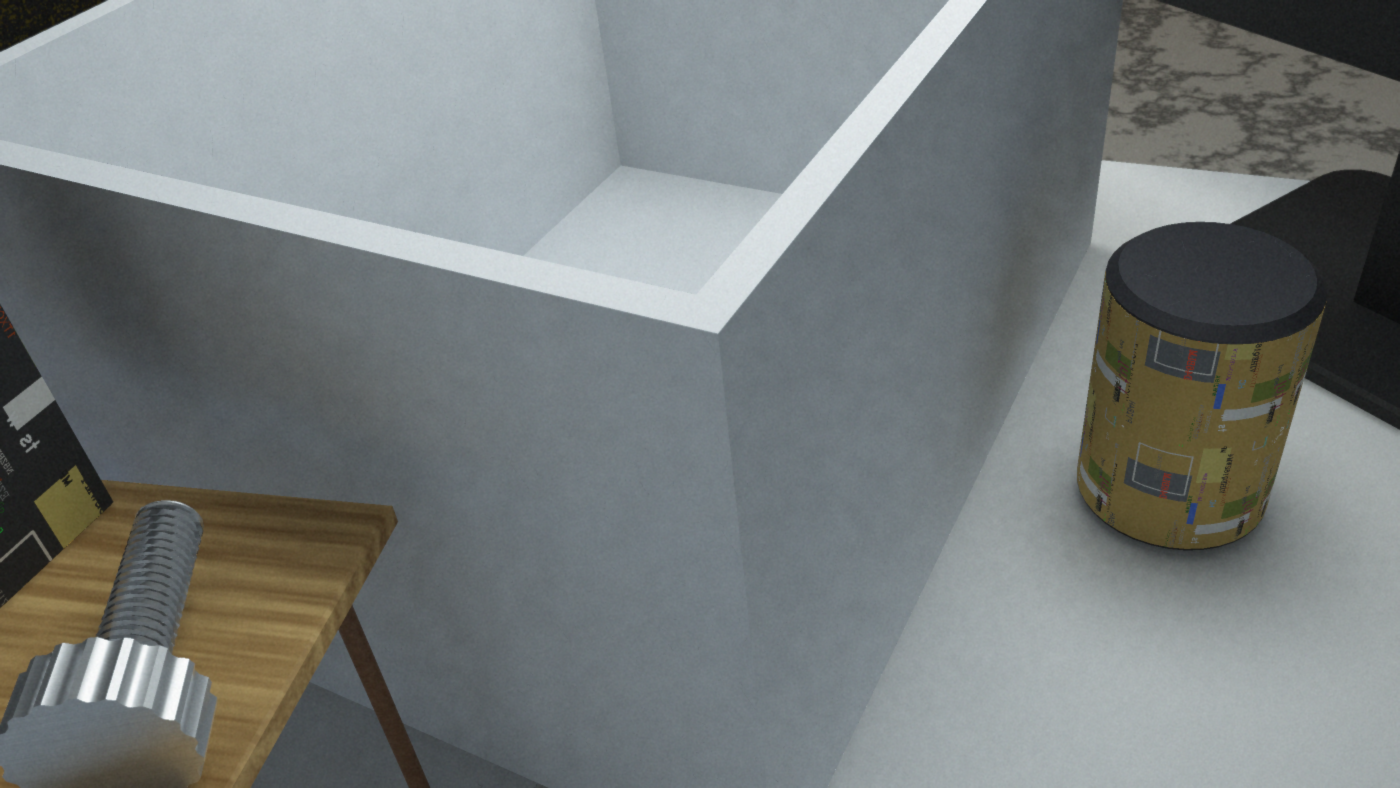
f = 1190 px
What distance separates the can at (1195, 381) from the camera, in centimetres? approx. 41.4 cm
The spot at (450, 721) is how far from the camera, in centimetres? approx. 41.9 cm
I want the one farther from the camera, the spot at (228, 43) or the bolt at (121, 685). the spot at (228, 43)
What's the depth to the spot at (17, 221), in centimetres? approx. 34.7 cm
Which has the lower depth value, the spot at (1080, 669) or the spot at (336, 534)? the spot at (336, 534)
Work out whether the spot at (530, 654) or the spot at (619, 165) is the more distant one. the spot at (619, 165)
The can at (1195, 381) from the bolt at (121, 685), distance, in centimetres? approx. 34.4 cm
